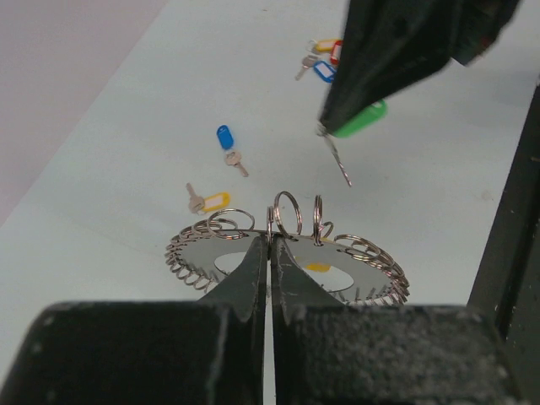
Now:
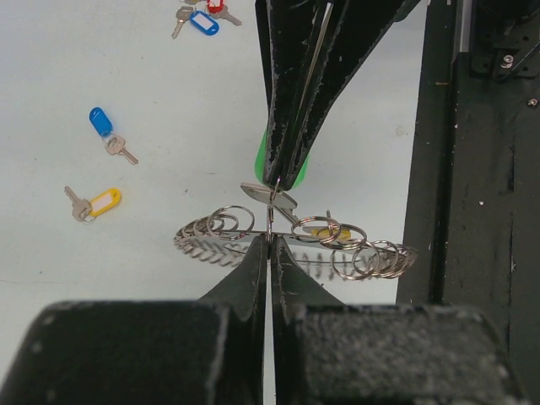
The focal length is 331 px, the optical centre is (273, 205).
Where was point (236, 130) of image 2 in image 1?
[335, 166]
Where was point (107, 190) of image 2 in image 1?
[219, 193]
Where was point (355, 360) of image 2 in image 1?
on the gripper
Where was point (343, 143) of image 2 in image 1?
[430, 196]
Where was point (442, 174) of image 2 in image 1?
[521, 243]
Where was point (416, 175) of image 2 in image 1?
[494, 238]
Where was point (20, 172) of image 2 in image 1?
[156, 164]
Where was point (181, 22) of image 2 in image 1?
[306, 68]
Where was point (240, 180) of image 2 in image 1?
[331, 209]
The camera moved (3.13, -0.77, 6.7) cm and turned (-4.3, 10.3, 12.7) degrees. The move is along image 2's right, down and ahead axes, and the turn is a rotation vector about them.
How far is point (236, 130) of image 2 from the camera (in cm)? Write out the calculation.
Same point in image 1: (335, 166)
Lens distortion: small
Corrected for the turn = (335, 166) rotated by (4.3, -10.3, -12.7) degrees = (263, 135)
Disparity in x = 263 - 236 = 27 px
Pixels from centre = 263 - 273 = -10 px
Depth = (focal length * move right - pixels from centre * move ahead) / disparity = (331 * 3.13 - (-10) * 6.7) / 27 = (1036.03 - (-67)) / 27 = 1103.03 / 27 = 40.9 cm
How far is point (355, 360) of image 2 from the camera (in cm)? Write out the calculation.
Same point in image 1: it moves with the camera, so can't triangulate
Depth: about 3.1 cm
